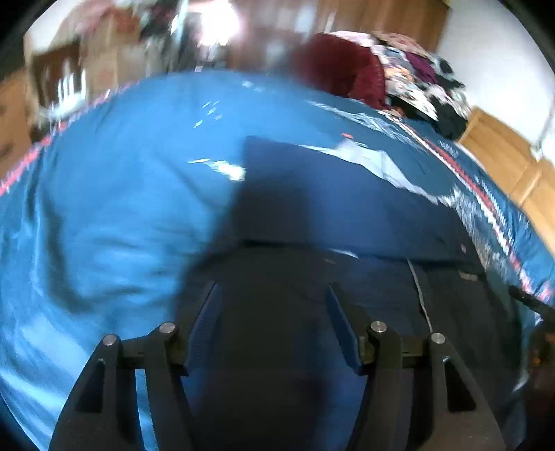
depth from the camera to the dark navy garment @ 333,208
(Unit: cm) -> 25.7
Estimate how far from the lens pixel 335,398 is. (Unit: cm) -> 11.7
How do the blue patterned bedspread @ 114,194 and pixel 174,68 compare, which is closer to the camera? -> blue patterned bedspread @ 114,194
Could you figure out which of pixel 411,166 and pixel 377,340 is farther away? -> pixel 411,166
